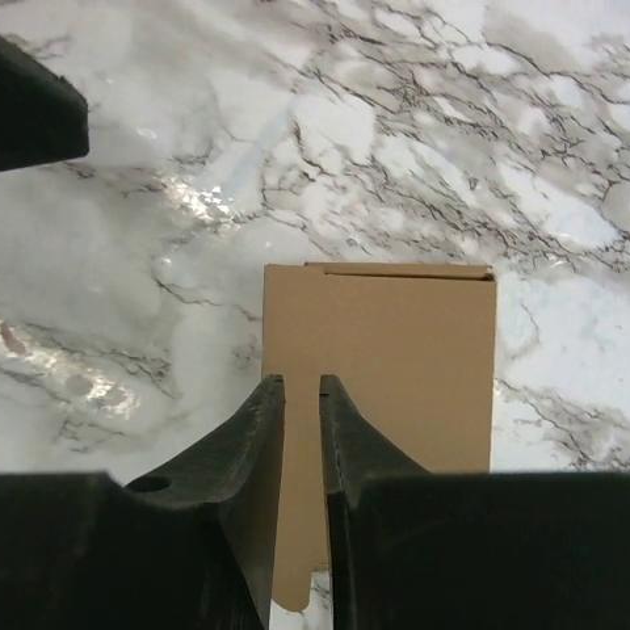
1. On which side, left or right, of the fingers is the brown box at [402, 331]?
Relative to my fingers, the brown box is on my right.
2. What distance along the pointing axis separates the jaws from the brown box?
Along the gripper's pointing direction, the brown box lies ahead of the fingertips by 53 millimeters.
